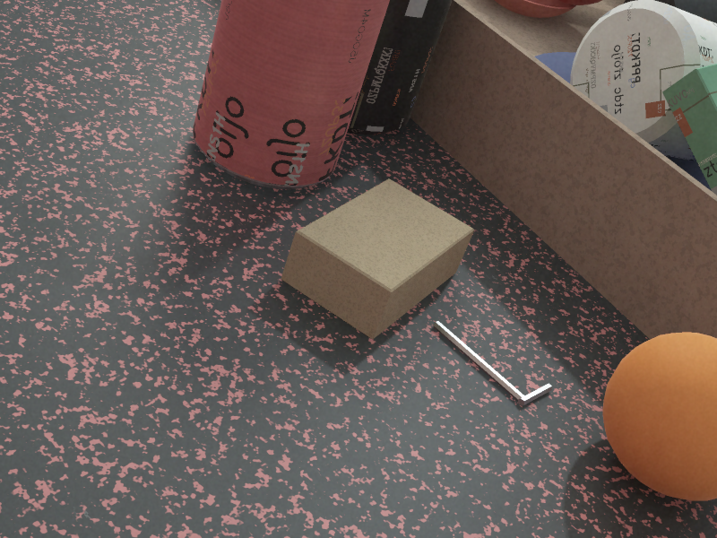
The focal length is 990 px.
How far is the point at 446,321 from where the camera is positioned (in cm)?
43.2

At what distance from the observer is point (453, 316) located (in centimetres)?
43.7

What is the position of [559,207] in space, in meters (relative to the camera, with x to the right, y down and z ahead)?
(0.102, -0.031, 0.504)

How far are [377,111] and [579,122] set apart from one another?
112 mm

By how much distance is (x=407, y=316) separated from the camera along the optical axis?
0.43 meters

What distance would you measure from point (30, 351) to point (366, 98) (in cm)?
25.2

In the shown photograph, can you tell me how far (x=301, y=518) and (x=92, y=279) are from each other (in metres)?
0.13

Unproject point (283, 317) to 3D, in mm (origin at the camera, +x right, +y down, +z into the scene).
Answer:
(-30, 20, 401)

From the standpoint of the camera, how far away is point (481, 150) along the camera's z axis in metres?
0.54

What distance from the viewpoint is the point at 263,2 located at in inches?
16.76

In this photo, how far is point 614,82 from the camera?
571 mm

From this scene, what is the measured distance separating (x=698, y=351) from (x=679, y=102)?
7.92 inches

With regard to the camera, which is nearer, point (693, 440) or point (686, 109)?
point (693, 440)

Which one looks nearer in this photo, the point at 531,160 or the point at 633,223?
the point at 633,223

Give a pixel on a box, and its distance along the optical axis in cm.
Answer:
[376,256], 40.8 cm

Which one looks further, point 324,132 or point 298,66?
point 324,132

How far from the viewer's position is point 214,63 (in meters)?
0.46

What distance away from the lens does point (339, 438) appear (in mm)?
355
